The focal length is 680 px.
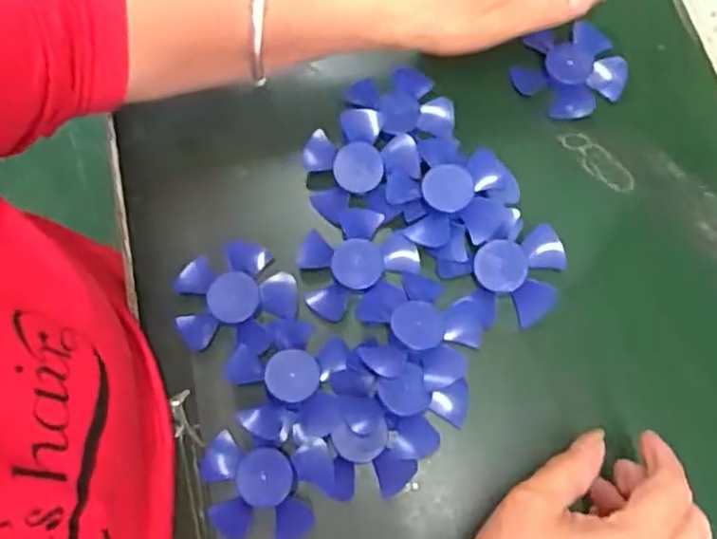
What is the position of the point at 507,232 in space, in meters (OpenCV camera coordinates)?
(0.089, -0.022, 0.403)

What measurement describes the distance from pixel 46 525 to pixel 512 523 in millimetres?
194

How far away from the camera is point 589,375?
399mm

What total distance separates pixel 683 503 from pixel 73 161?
3.760ft

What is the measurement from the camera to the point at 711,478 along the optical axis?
373 millimetres

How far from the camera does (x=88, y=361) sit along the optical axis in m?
0.300

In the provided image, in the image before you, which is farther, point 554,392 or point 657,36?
point 657,36

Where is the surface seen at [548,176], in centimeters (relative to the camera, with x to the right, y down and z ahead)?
(12.2, -6.0, 43.5)

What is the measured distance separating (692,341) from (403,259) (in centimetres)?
17.6

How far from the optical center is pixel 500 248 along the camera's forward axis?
398 mm

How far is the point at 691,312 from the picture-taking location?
402mm

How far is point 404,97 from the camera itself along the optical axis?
0.436m

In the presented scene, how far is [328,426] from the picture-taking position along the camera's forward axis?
37.5 cm

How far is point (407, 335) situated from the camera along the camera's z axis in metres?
0.383

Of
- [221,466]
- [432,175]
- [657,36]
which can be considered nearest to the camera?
[221,466]

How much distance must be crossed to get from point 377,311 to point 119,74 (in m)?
0.198

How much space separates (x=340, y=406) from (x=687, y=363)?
0.204 meters

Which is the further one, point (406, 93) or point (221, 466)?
point (406, 93)

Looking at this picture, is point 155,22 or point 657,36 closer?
point 155,22

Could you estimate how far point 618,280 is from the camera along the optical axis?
0.412m

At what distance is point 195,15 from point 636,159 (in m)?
0.281

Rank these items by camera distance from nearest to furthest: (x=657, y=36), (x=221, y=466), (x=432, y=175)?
(x=221, y=466)
(x=432, y=175)
(x=657, y=36)

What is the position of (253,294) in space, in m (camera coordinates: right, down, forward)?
(-0.063, 0.015, 0.406)
